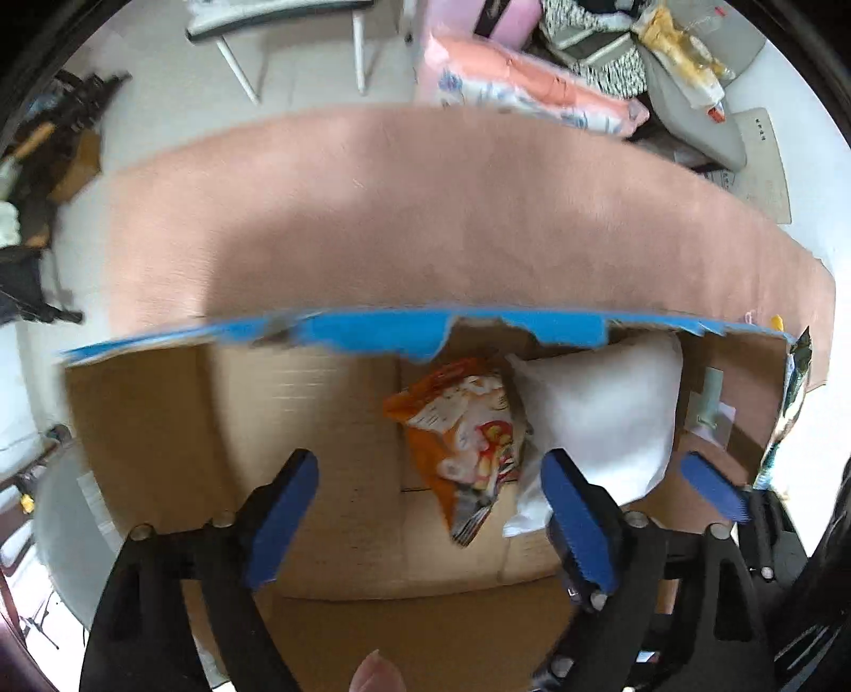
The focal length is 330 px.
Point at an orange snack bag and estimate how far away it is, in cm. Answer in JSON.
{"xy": [474, 433], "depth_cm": 15.7}
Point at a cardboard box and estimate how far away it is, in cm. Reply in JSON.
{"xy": [187, 419], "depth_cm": 16.1}
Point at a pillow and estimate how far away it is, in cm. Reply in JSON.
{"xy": [607, 404], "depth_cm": 14.8}
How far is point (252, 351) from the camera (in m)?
0.19
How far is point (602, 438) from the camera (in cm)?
14.5
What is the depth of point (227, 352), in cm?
18.9
